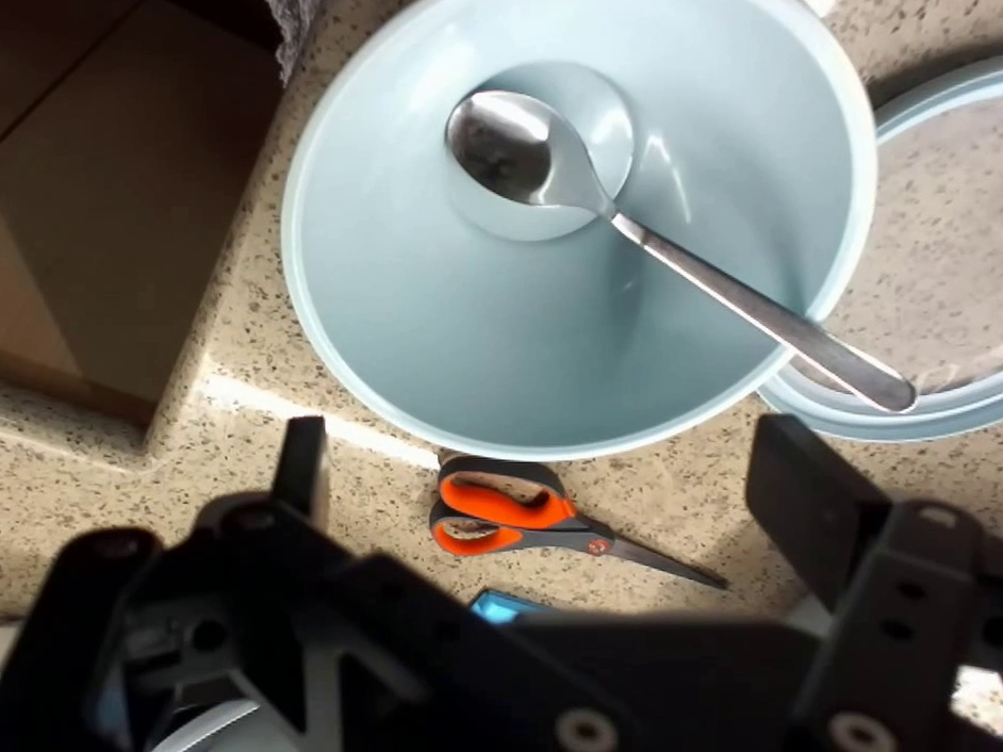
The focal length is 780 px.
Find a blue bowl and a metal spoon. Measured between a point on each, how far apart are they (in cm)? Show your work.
Blue bowl: at (563, 326), depth ≈ 34.8 cm
Metal spoon: at (722, 288), depth ≈ 27.9 cm
Offset across the image ≈ 4.3 cm
Depth offset = 34.8 - 27.9 = 6.9 cm
Straight-line distance = sqrt(offset across the image^2 + depth offset^2) = sqrt(4.3^2 + 6.9^2) = 8.1 cm
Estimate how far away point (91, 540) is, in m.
0.11
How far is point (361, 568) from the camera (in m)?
0.10
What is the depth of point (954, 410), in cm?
38.5
